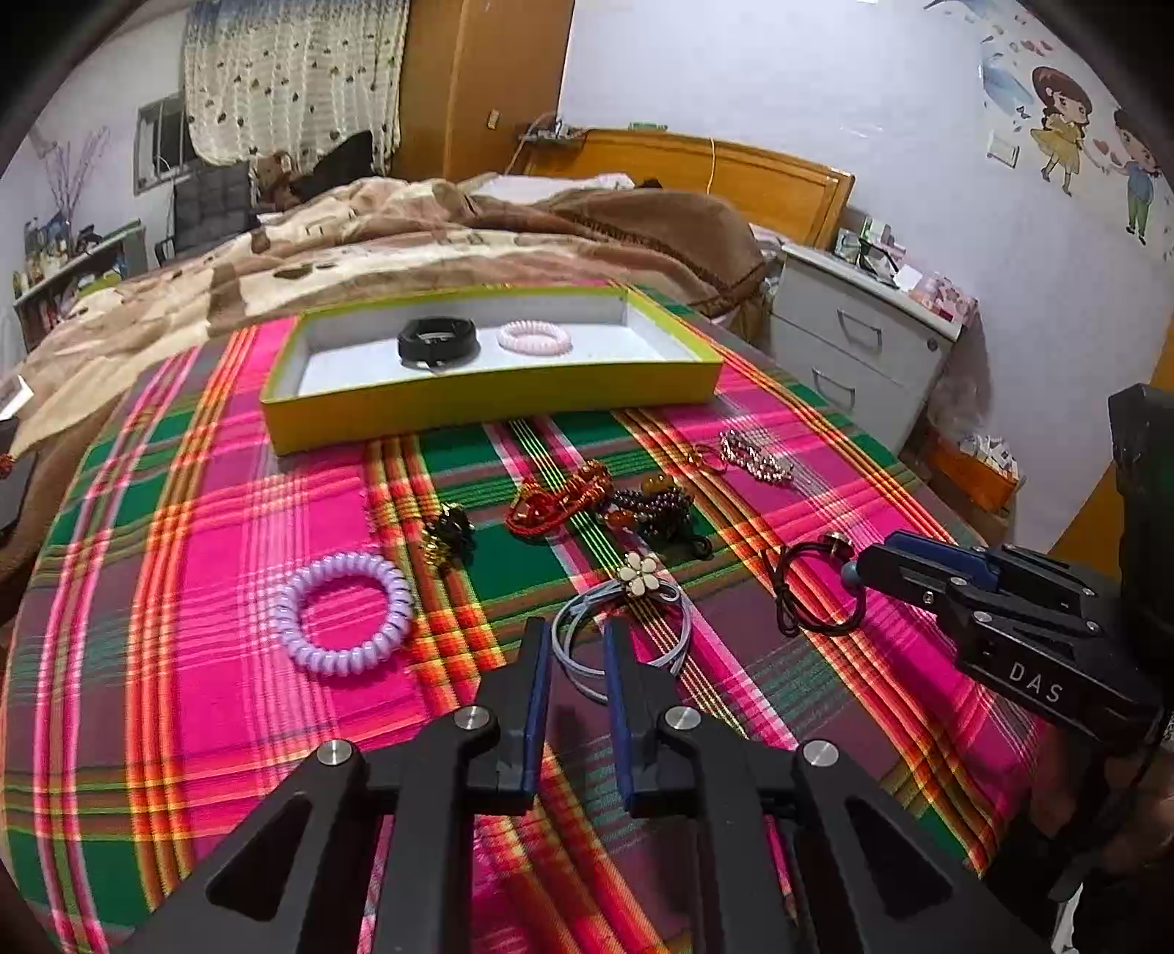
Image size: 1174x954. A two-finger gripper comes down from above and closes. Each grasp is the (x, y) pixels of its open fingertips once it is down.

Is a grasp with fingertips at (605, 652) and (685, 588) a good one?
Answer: No

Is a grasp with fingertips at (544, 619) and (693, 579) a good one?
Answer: Yes

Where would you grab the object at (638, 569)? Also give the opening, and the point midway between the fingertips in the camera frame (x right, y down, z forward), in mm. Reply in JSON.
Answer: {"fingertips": [[596, 558], [642, 632]], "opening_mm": 37, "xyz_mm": [14, 30, 168]}

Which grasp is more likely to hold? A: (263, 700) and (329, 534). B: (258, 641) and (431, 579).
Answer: B

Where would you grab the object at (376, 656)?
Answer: [[320, 713], [371, 538]]

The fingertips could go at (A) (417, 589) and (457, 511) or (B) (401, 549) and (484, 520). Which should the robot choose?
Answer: B

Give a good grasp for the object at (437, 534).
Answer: [[413, 522], [476, 563]]

